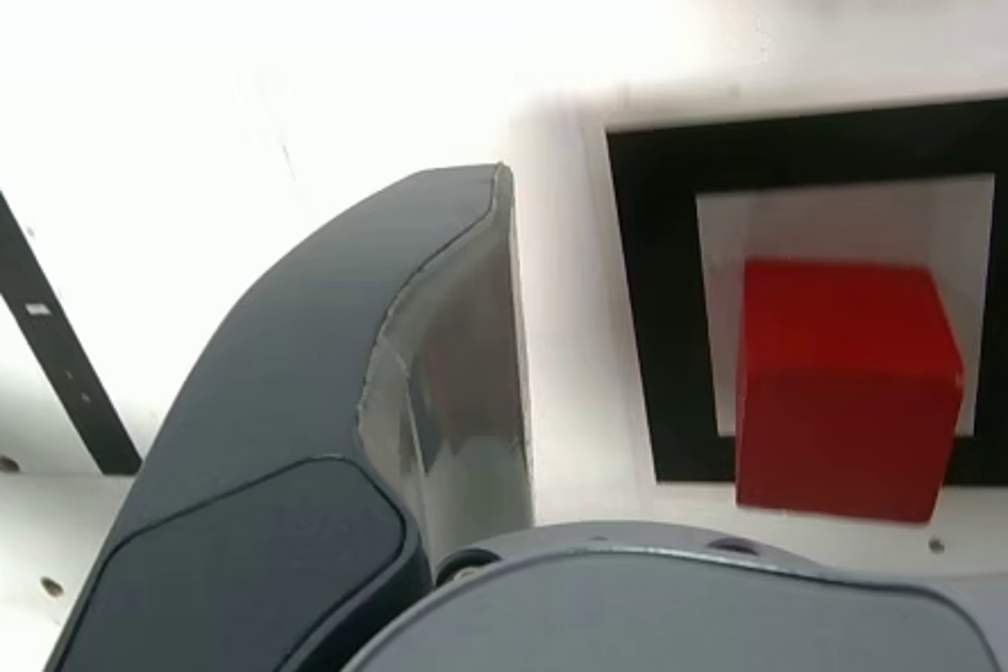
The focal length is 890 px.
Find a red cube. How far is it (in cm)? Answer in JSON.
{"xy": [850, 380], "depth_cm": 16.9}
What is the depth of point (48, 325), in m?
0.271
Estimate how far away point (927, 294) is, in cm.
18.9
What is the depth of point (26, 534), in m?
0.334
